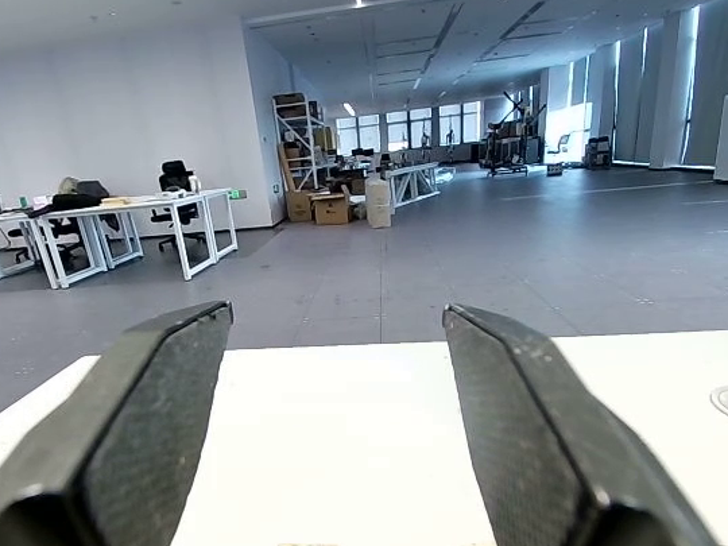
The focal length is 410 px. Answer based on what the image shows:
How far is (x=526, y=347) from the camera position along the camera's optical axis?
2.74 inches

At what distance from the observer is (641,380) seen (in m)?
0.374

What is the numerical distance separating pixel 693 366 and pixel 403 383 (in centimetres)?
26.9

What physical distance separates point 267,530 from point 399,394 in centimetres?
17.2

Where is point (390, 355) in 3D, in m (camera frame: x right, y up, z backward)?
(0.029, -0.093, -0.456)

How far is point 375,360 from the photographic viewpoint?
0.448 meters

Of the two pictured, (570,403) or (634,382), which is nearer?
(570,403)

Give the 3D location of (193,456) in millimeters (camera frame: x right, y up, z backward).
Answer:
(-33, -35, -76)

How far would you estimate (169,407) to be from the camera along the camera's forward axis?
0.221ft

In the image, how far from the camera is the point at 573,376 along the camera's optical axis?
0.064m

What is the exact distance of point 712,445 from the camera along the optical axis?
0.294 meters

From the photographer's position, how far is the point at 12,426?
0.375 metres

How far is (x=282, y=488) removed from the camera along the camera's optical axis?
0.923 ft

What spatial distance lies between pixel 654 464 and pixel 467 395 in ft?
0.119

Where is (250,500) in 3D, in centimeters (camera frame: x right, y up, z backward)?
(-7.9, -15.9, -27.3)

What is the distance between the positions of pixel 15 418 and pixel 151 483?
47.0 cm

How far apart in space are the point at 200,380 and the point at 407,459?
259 mm

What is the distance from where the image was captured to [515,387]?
0.065m
